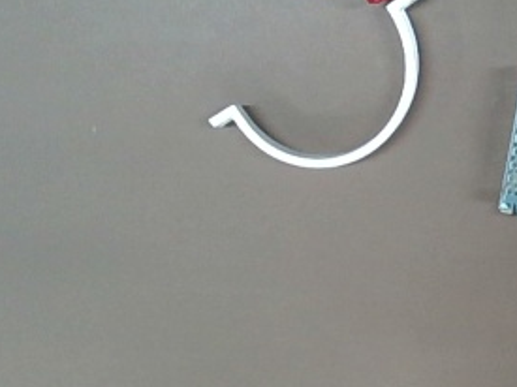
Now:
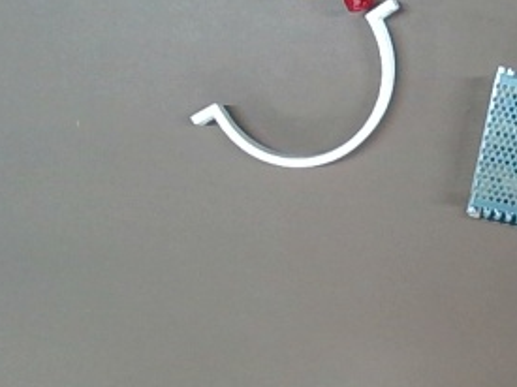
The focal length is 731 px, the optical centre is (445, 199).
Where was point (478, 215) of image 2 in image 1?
[511, 211]
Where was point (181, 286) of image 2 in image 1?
[206, 292]
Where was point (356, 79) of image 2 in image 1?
[378, 74]
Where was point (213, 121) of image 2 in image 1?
[232, 122]
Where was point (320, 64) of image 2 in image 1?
[340, 59]
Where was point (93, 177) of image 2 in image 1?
[112, 184]
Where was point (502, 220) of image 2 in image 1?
out of view
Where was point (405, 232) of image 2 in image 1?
[434, 230]
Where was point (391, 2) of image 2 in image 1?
out of view
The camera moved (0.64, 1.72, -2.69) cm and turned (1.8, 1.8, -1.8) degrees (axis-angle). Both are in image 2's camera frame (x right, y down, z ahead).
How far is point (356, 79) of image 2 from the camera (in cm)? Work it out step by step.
In image 1: (378, 74)
Lens distortion: small
Corrected for the turn = (378, 74) rotated by (-1.8, -1.8, 1.8) degrees = (359, 95)
Disparity in y = 95 − 79 = 16 px
Pixels from centre = 95 − 199 = -104 px
Depth = (focal length × move down − pixels from centre × move ahead) / disparity = (731 × 1.72 − (-104) × (-2.69)) / 16 = (1257.32 − 279.76) / 16 = 977.56 / 16 = 61.1 cm
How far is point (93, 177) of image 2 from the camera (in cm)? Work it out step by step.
In image 1: (112, 184)
Lens distortion: small
Corrected for the turn = (112, 184) rotated by (-1.8, -1.8, 1.8) degrees = (84, 196)
Disparity in y = 196 − 177 = 19 px
Pixels from centre = 196 − 199 = -3 px
Depth = (focal length × move down − pixels from centre × move ahead) / disparity = (731 × 1.72 − (-3) × (-2.69)) / 19 = (1257.32 − 8.07) / 19 = 1249.25 / 19 = 65.8 cm
